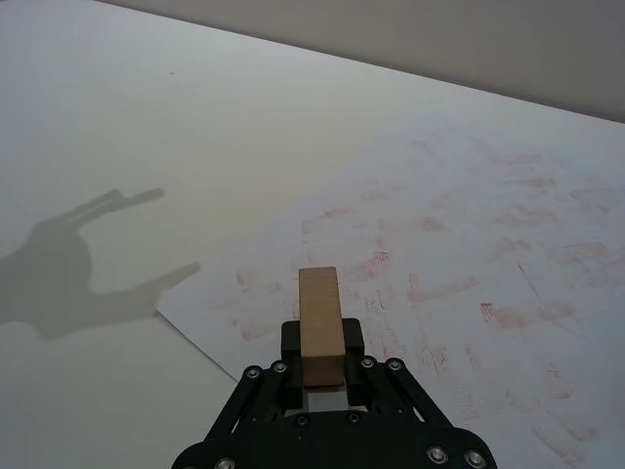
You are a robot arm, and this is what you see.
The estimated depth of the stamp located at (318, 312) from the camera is 16.9 centimeters.
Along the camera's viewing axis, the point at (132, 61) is 44.4 centimeters out.
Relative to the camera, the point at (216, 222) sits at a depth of 25.6 centimeters.
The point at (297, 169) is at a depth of 29.3 centimeters.
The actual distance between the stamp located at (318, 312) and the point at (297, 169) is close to 15.0 centimeters.
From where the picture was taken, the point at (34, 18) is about 56.1 centimeters away.
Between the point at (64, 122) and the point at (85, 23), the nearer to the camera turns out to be the point at (64, 122).
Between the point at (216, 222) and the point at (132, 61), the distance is 30.7 centimeters.
